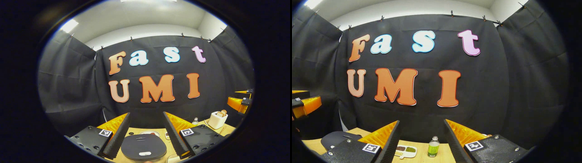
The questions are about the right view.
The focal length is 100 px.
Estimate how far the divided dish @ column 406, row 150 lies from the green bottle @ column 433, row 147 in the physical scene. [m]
0.22 m.
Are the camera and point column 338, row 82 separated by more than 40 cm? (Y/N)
Y.
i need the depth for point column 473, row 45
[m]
0.75 m.
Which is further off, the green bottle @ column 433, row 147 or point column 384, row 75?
Point column 384, row 75.
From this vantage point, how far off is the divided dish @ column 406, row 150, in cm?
49 cm.
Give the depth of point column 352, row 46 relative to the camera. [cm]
66 cm.
